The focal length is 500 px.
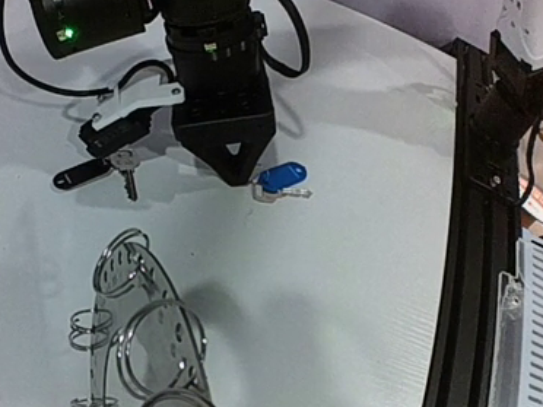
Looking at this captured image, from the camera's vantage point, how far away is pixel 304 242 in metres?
0.397

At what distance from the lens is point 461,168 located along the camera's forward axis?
51.2 cm

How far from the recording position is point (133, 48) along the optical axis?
1.602 feet

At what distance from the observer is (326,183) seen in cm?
44.1

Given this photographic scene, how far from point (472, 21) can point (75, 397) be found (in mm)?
694

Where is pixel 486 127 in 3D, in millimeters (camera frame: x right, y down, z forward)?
(242, -88, 527)

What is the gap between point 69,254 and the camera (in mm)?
335

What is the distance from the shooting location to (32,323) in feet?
0.975

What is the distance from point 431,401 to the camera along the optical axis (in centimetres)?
34.2

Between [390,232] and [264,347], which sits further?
[390,232]

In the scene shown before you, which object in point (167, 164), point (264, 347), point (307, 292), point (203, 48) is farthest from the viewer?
point (167, 164)

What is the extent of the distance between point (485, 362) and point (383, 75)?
345 millimetres

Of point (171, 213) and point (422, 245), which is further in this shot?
point (422, 245)

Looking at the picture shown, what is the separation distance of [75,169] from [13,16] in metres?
0.250

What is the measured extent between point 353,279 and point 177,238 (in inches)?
5.54

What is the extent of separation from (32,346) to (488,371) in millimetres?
347

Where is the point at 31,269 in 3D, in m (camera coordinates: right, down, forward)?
(-0.167, 0.044, 0.320)

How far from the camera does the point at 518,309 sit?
0.415 meters

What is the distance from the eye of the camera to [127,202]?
0.375 meters

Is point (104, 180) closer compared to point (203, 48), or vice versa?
point (203, 48)

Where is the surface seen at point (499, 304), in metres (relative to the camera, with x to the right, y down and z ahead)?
(0.207, 0.085, 0.414)

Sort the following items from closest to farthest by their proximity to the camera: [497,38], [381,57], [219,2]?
1. [219,2]
2. [497,38]
3. [381,57]

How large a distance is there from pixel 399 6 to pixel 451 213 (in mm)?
370
